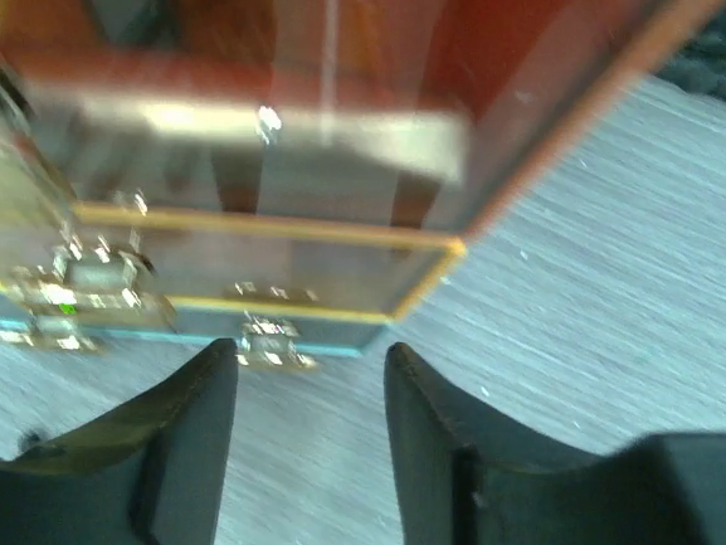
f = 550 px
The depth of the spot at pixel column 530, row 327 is 0.262 m.
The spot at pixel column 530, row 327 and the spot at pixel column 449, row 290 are 0.041 m apart.
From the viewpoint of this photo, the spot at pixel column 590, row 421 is 0.253 m away.
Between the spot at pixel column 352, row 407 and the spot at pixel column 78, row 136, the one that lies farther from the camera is the spot at pixel column 352, row 407.
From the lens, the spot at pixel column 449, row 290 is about 0.262 m away.
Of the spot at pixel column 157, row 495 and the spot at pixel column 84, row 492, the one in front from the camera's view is the spot at pixel column 84, row 492.
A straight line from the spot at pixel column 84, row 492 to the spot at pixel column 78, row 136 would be 0.050 m long.
